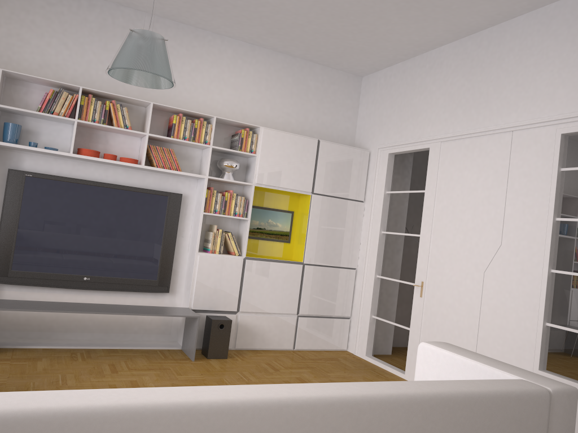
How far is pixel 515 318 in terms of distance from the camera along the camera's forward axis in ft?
13.4

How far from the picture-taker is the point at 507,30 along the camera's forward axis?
14.9 feet

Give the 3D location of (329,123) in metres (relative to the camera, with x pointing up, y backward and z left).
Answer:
(1.05, -6.40, -0.52)

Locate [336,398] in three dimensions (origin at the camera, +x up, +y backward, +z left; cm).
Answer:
(-60, -156, -15)

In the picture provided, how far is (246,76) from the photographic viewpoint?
19.4ft

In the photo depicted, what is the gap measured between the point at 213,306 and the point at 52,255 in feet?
5.49

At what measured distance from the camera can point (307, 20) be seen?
5.06 meters

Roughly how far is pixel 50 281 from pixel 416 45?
446cm

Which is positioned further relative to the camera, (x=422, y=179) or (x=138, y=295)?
(x=422, y=179)

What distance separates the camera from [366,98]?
6466 millimetres

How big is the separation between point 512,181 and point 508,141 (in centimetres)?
36

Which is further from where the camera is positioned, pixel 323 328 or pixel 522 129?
pixel 323 328

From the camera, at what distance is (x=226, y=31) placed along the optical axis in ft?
18.5

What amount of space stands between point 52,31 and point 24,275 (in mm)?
2415

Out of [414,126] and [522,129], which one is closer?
[522,129]

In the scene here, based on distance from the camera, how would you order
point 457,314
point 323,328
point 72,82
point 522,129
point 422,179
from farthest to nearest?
point 422,179 → point 323,328 → point 72,82 → point 457,314 → point 522,129

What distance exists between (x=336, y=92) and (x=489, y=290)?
3239 mm

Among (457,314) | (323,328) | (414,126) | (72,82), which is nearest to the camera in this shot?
(457,314)

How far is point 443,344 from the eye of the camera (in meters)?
2.66

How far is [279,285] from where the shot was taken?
18.6ft

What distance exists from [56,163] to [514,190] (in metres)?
4.26

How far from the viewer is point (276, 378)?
4.61 m

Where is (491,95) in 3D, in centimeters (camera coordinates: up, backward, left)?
(102, -461, -186)
